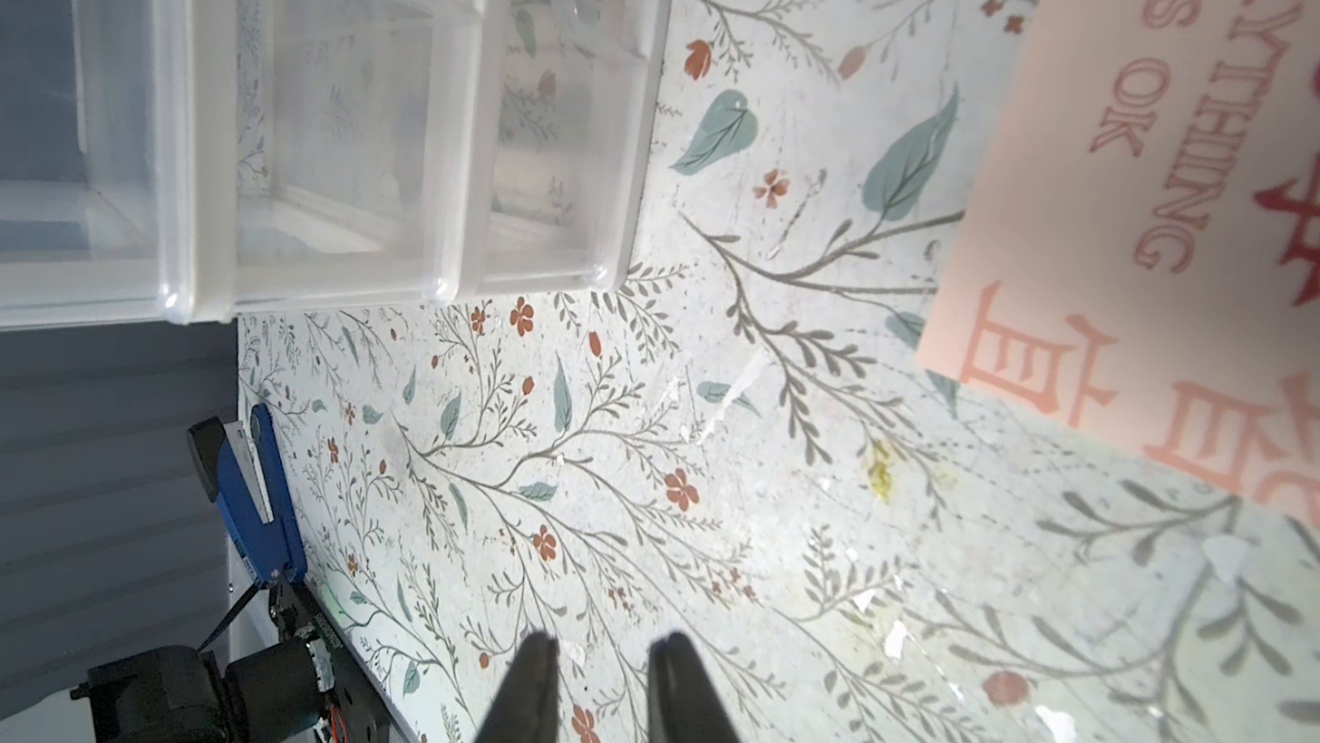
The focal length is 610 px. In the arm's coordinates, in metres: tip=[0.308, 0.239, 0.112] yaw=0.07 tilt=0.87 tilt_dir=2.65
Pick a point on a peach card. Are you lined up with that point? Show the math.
Peach card: pixel (1227, 281)
Where the gripper would land, going straight down: (876, 507)
Offset right in the picture ≈ 0.066 m
Offset up in the picture ≈ 0.058 m
Picture right, in the arm's axes = (cos(yaw), sin(yaw)) = (cos(0.07), sin(0.07)) = (0.998, 0.070)
Picture up, in the arm's axes = (-sin(yaw), cos(yaw)) = (-0.070, 0.998)
Move = offset right × picture right + offset up × picture up = 0.066 × (0.998, 0.070) + 0.058 × (-0.070, 0.998) = (0.062, 0.063) m
Target = tip + move = (0.308, 0.239) + (0.062, 0.063) = (0.370, 0.302) m
Distance to move = √(0.062² + 0.063²) = 0.088 m
Lined up (within 0.02 m)? 0.088 ≥ 0.02, so no
